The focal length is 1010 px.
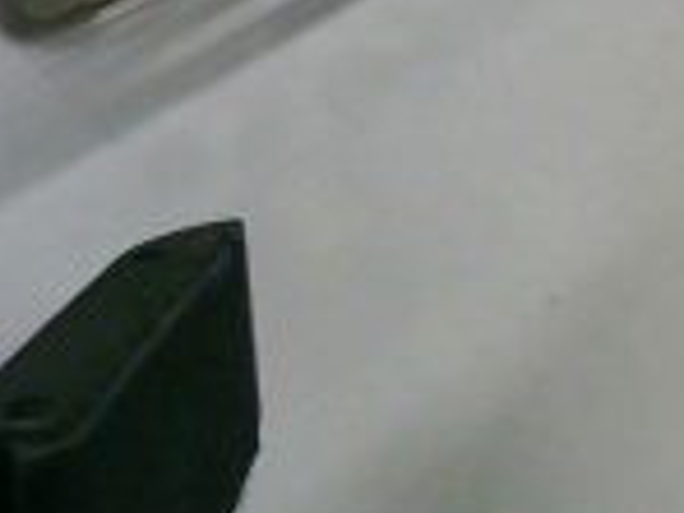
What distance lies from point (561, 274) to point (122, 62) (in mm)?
88

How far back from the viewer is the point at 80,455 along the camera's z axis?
7.0 centimetres

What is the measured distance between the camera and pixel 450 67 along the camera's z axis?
0.19 meters

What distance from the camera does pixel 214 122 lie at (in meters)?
0.18

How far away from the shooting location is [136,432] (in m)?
0.08

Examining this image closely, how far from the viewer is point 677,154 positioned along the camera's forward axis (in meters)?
0.18

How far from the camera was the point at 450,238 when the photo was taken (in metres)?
0.17

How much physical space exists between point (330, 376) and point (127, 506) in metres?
0.09

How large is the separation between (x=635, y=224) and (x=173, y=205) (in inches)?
3.12

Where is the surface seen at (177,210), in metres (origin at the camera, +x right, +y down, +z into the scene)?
(-0.026, -0.008, 0.175)

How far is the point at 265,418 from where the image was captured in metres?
0.16

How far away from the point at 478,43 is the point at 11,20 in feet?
0.28

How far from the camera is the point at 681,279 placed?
16.7 cm

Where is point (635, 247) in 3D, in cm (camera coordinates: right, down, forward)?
(5.2, -0.2, 17.0)

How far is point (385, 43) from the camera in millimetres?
193

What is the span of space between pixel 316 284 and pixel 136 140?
0.04m

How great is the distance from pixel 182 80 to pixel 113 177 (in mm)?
23

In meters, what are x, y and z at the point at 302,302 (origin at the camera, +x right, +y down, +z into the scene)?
(-0.005, 0.007, 0.166)

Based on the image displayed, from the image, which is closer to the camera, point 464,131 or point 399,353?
point 399,353
